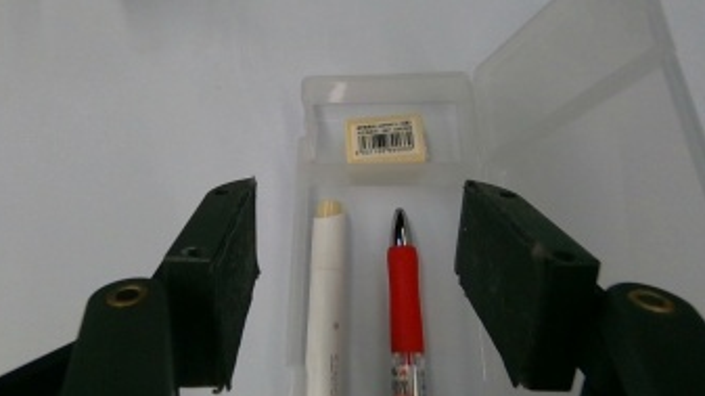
How long is the cream barcode label @ (383,139), measured along its longest visible side? Tell me briefly.
I'd say 3.1 cm.
Tell me the distance from the viewpoint to the red pen @ (406,338). Tell me briefly.
Approximately 15.8 cm.
What's the z-distance of the white pen @ (327,233) from the camera? Tell me briefly.
17.8 cm or so.
